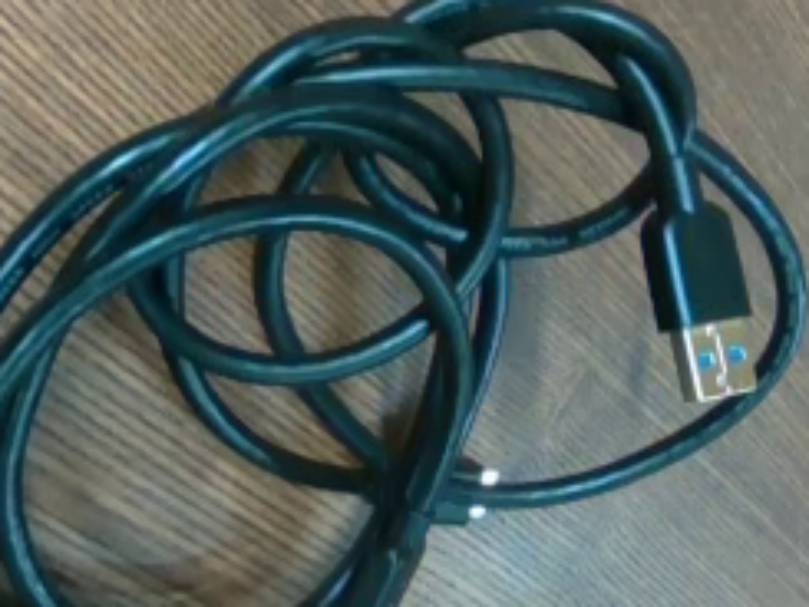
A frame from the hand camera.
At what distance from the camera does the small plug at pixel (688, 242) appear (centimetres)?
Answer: Maybe 17.4 centimetres.
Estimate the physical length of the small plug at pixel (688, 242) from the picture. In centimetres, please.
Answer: 3.0 centimetres.
